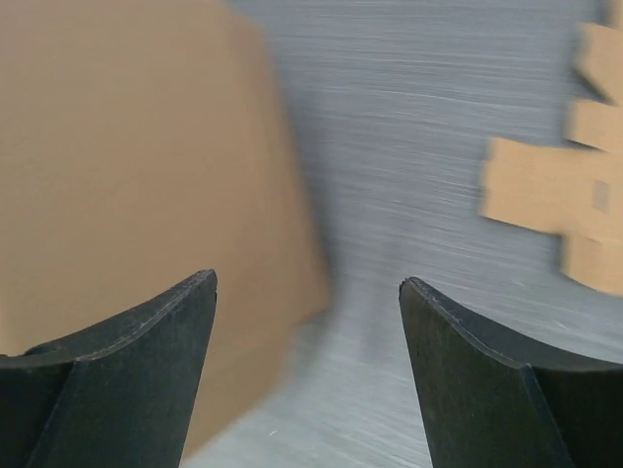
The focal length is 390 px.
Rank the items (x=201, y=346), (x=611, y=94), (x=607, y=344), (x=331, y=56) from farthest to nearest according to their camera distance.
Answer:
(x=331, y=56), (x=611, y=94), (x=607, y=344), (x=201, y=346)

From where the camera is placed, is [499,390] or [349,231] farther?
[349,231]

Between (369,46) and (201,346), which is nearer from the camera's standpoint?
(201,346)

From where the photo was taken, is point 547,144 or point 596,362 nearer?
point 596,362

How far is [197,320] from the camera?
125mm

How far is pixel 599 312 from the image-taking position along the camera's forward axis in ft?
1.093

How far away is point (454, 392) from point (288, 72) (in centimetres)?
48.0

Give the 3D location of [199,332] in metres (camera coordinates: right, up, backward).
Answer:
(-0.037, -0.033, -0.128)

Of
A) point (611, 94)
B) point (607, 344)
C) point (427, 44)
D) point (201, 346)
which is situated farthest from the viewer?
point (427, 44)

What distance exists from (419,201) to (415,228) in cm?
2.9

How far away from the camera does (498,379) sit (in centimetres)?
7.1

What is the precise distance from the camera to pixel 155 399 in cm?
9.4

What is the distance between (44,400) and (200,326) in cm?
7.4

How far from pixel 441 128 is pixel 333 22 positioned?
21.1 centimetres

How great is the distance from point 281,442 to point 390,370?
0.426 feet

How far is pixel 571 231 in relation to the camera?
35.0 cm

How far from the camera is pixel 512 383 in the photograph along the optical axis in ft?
0.217

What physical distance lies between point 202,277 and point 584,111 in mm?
407

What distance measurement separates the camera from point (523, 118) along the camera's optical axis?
397 millimetres

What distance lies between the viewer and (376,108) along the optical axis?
44.9 centimetres

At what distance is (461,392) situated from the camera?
0.290ft

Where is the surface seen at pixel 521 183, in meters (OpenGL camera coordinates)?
(0.204, 0.049, -0.372)

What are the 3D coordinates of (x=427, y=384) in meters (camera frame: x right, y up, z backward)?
(0.035, -0.045, -0.114)
